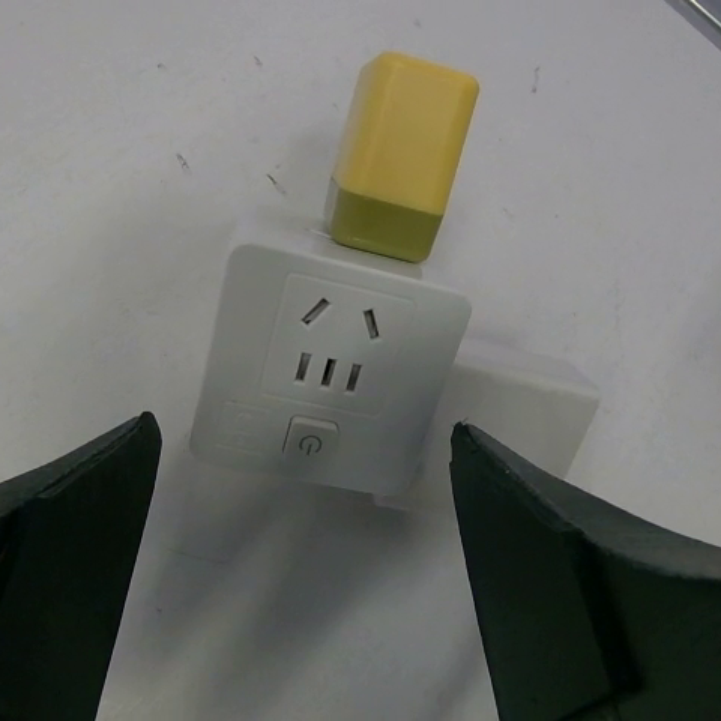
If you convert top-origin pixel y to y-up coordinates using y' = height - y, which has the larger y', the white adapter @ 337,341 or the yellow cube @ 410,111? the yellow cube
With y pointing up, when moving the mouse from the yellow cube @ 410,111 to the white adapter @ 337,341, is the vertical offset negative or positive? negative
